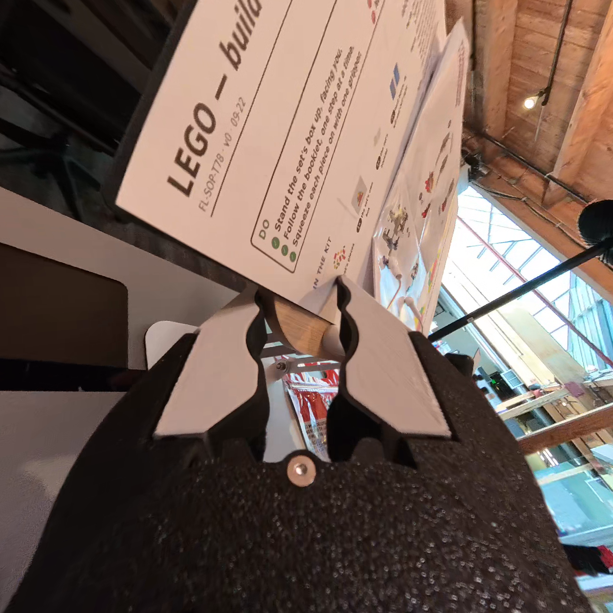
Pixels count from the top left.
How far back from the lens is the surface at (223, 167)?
7.8 centimeters
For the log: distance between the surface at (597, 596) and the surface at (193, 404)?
471.0 centimeters
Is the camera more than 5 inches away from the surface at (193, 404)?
no
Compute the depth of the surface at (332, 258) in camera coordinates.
13.5 centimeters
